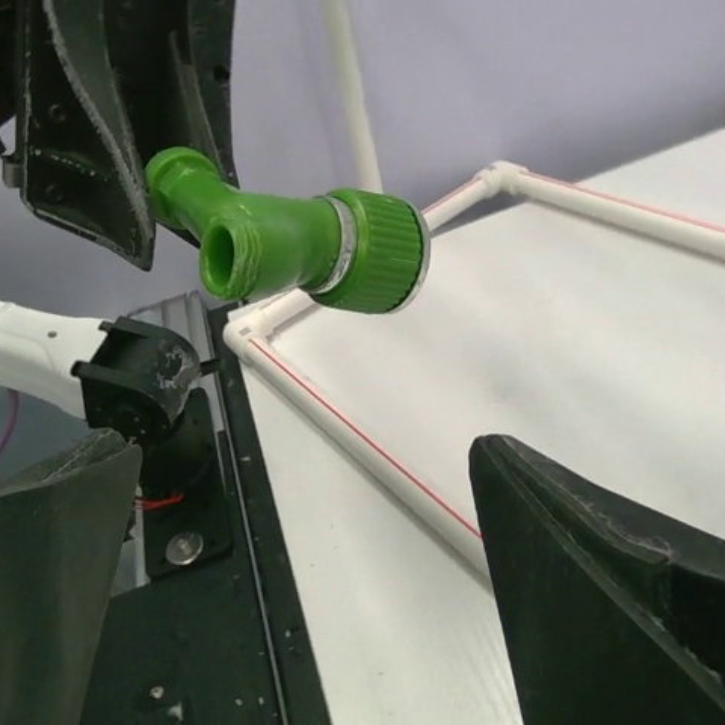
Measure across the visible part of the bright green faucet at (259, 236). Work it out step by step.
Actual size ≈ 9.0 cm
Endpoints: (156, 212), (424, 275)
Size in pixels = √((424 - 156)² + (275 - 212)²) = 275 px
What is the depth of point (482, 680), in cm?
38.2
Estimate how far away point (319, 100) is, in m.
0.691
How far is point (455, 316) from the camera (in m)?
0.638
